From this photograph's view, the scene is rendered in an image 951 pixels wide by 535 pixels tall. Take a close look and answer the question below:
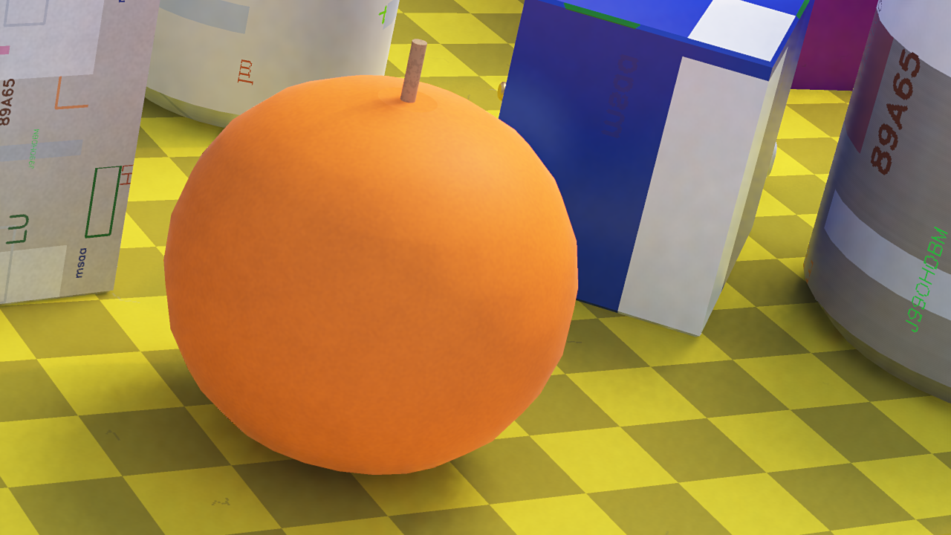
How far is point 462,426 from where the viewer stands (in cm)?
41.3

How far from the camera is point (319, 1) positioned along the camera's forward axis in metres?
0.54

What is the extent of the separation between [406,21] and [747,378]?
0.18m

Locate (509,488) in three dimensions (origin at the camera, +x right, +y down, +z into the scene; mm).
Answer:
(6, 38, 441)

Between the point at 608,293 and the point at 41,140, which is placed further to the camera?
the point at 608,293

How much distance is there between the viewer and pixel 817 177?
604mm

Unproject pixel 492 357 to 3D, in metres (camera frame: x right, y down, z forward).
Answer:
(0.003, 0.014, 0.407)

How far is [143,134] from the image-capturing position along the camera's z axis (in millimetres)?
545

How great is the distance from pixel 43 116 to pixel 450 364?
3.71 inches

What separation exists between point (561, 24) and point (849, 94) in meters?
0.18

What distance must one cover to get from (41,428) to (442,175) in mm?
82

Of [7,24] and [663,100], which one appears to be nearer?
[7,24]

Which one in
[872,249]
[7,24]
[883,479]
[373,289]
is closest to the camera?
[373,289]

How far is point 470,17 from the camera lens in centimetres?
65.5

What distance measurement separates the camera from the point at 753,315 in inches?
20.71

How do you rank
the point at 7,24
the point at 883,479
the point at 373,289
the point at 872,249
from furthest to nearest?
the point at 872,249 → the point at 883,479 → the point at 7,24 → the point at 373,289

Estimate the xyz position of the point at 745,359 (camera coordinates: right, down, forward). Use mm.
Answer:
(53, 18, 507)

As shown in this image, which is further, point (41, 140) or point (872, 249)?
point (872, 249)

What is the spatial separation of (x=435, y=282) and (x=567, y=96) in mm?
109

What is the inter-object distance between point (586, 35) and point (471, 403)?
0.11 meters

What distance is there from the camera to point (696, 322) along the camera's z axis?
509 mm

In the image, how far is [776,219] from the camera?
575 mm

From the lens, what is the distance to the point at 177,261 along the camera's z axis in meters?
0.42
